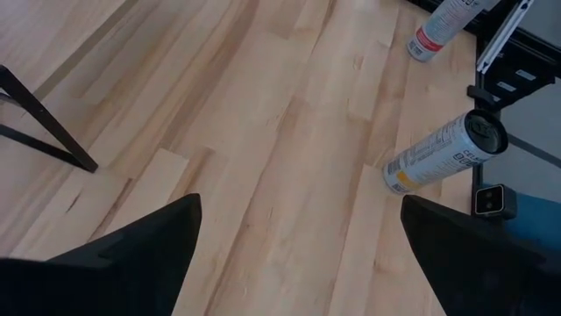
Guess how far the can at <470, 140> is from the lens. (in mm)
294 millimetres
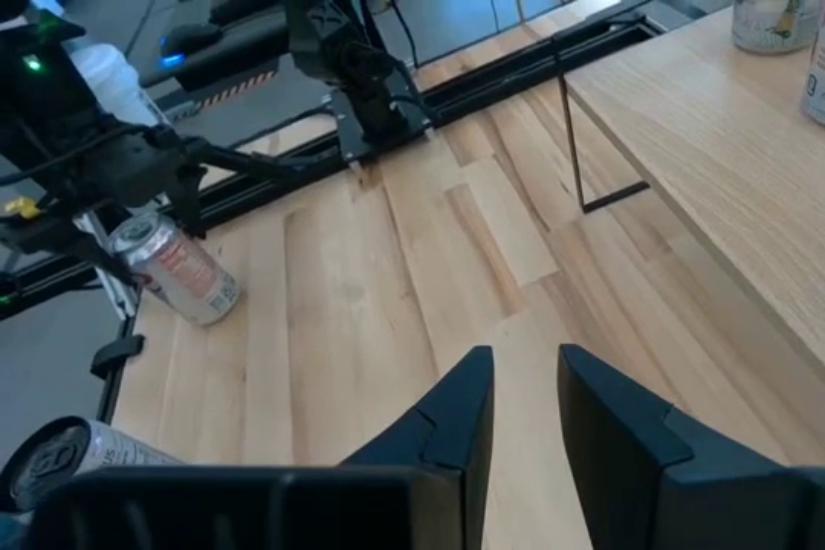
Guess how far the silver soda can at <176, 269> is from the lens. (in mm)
490 millimetres
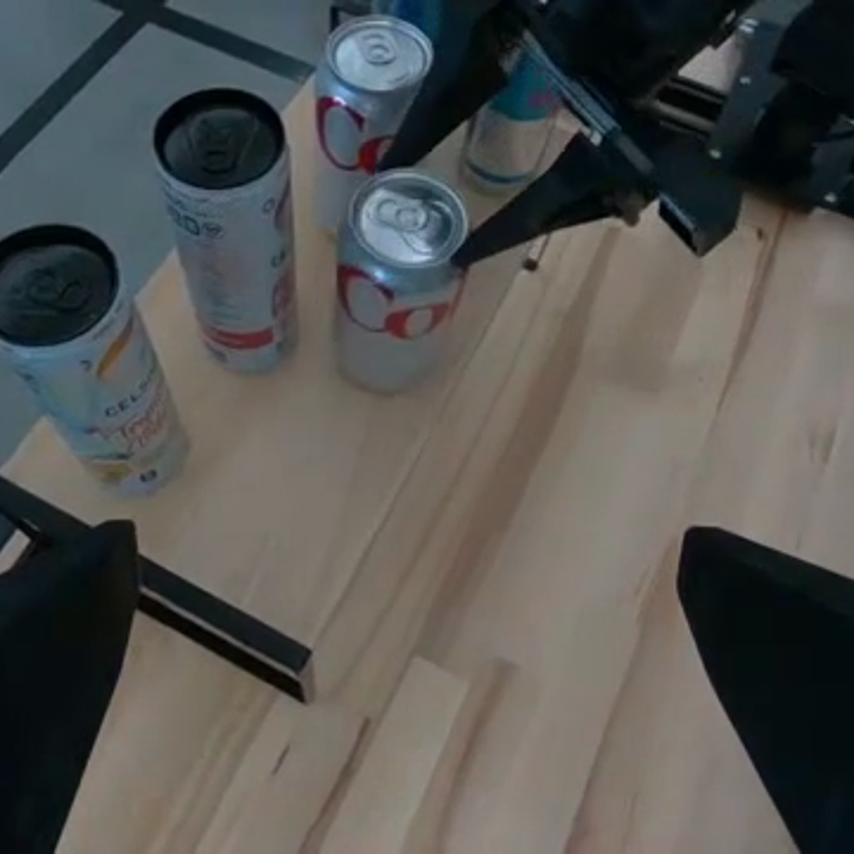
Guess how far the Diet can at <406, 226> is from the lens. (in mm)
337 millimetres
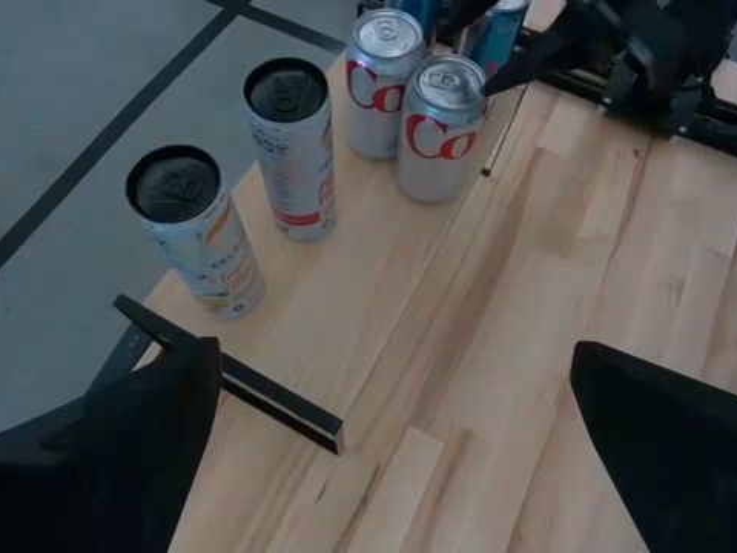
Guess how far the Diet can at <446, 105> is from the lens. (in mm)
360 millimetres
